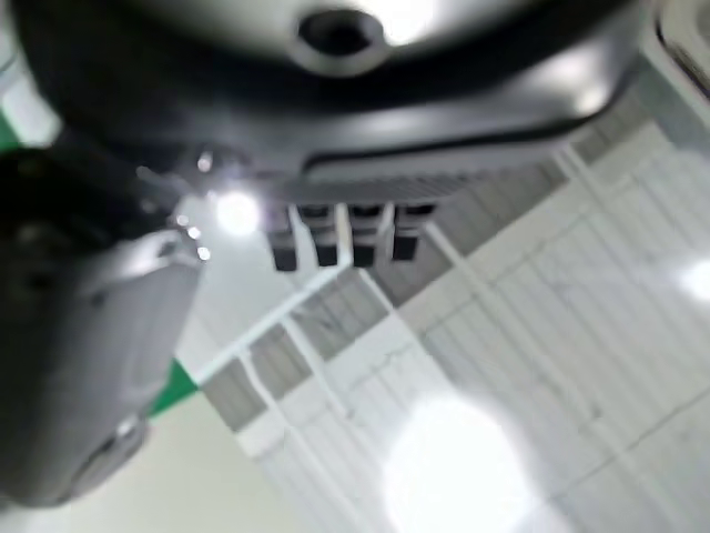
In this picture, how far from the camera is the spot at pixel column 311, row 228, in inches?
I'd estimate 5.8 in.
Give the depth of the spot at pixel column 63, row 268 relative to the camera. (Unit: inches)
Maybe 2.1 in.
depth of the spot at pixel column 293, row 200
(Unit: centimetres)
7.8 cm.
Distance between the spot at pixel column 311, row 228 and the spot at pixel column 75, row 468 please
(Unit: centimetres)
Estimated: 10.6 cm.
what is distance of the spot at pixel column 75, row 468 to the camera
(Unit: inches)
Estimated at 3.3 in.
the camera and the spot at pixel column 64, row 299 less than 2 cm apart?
No.
